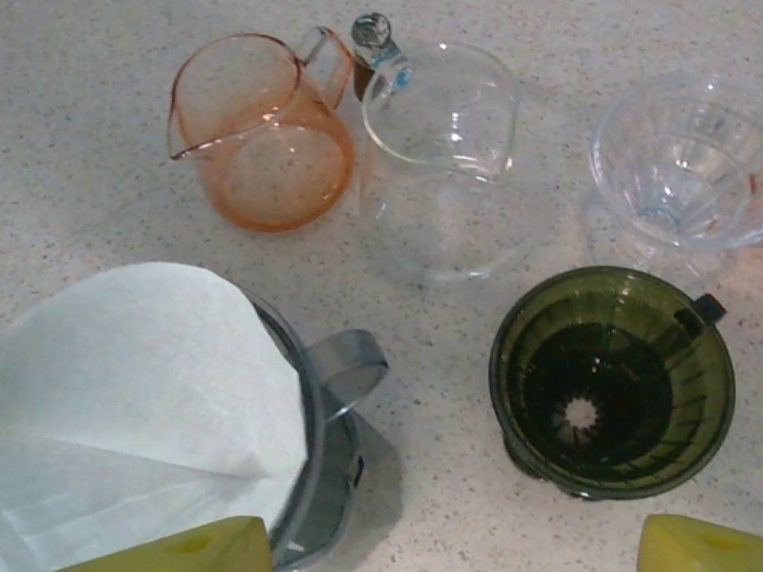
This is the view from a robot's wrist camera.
Moving the green dripper over to the orange pitcher requires a horizontal shift in the frame to the left.
Vertical direction in the photo, the orange pitcher to the green dripper: down.
